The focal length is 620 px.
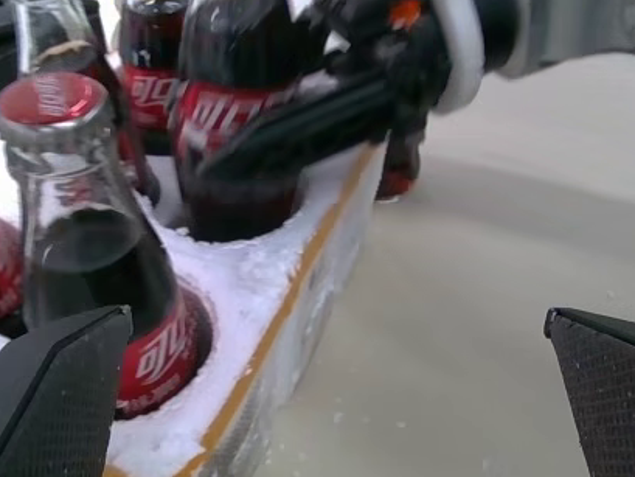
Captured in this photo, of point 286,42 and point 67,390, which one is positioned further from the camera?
point 286,42

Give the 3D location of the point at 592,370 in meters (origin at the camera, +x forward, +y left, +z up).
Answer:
(0.091, -0.040, -0.020)

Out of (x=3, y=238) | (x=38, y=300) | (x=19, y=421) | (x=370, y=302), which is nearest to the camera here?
(x=19, y=421)

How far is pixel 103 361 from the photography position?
0.282ft

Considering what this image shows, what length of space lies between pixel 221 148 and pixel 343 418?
0.461 feet

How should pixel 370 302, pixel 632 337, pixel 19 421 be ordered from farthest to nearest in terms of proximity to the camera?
pixel 370 302 → pixel 632 337 → pixel 19 421

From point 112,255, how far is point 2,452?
0.378 feet

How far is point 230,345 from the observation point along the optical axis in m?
0.204

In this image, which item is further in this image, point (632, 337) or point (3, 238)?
point (3, 238)

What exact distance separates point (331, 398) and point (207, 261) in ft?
0.347

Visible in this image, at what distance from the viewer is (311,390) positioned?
0.302 m

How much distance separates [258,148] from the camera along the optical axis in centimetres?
23.3

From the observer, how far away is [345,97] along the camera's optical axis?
241 mm

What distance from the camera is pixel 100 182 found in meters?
0.160

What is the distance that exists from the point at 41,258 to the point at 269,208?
103 millimetres

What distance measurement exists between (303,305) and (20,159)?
137 mm

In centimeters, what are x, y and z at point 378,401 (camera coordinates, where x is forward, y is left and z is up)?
(29.8, -2.9, -8.0)

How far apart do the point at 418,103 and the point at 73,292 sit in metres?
0.151

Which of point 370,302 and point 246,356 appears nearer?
point 246,356

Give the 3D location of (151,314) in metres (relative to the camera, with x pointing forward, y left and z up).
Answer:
(0.182, 0.050, -0.023)

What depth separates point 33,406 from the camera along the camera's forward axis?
6.4 cm

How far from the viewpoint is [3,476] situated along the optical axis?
57 mm

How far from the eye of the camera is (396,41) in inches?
9.81
